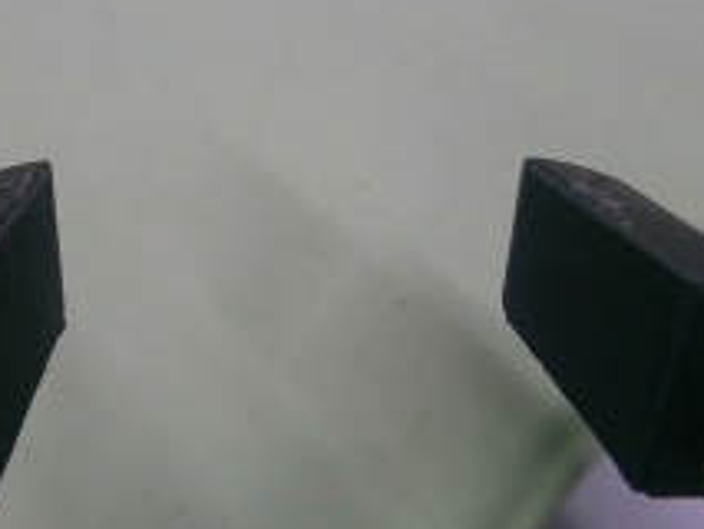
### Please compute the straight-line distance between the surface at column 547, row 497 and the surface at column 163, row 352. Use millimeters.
70 mm

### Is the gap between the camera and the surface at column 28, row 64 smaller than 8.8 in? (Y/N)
Y

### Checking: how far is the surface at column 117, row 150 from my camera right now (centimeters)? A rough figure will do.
16 cm

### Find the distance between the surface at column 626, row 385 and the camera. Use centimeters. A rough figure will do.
8 cm

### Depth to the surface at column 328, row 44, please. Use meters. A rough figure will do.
0.16 m

